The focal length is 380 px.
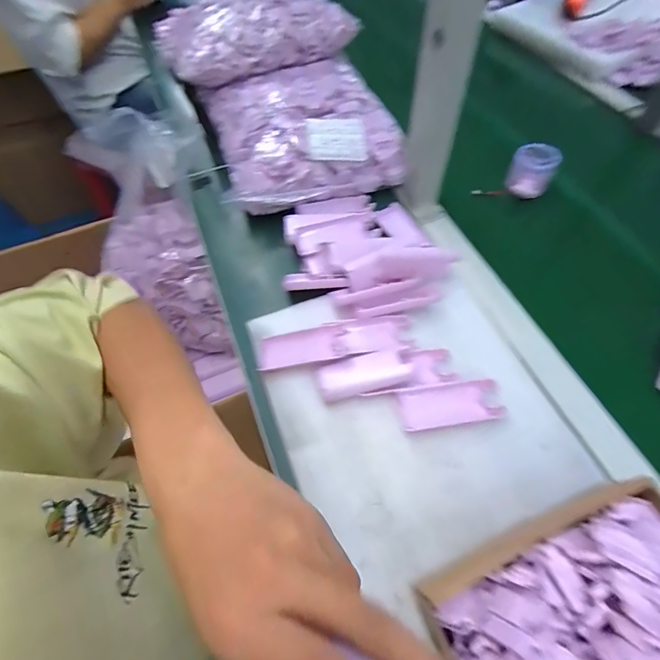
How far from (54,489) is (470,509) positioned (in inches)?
12.71

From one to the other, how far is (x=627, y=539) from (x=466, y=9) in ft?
1.493

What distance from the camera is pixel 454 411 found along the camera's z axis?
1.273 ft

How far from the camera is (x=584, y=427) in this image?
425mm

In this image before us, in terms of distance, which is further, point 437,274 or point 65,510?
point 437,274

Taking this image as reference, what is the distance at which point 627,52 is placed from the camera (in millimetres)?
675

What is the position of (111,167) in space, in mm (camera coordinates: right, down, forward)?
(-652, -485, 1133)

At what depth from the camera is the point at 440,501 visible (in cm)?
35.8

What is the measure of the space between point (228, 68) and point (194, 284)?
1.092ft

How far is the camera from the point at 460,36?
1.232 ft

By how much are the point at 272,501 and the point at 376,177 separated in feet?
1.597

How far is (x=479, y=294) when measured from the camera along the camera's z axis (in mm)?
462

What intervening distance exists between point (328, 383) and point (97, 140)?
1.869ft

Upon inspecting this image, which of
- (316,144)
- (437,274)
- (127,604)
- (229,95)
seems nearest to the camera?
(127,604)

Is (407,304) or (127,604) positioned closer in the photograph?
(127,604)

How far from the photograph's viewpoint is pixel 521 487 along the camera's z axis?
34.7cm

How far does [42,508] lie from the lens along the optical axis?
206 millimetres

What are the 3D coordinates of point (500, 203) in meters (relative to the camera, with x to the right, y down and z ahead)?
(0.259, -0.192, 0.575)

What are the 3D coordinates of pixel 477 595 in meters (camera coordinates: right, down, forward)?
(0.104, 0.188, 0.269)

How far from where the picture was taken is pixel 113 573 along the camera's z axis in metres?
0.243

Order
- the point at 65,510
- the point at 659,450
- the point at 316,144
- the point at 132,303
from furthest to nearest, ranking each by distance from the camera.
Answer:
1. the point at 659,450
2. the point at 316,144
3. the point at 132,303
4. the point at 65,510

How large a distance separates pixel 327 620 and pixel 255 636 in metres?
0.028

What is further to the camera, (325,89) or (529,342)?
(325,89)
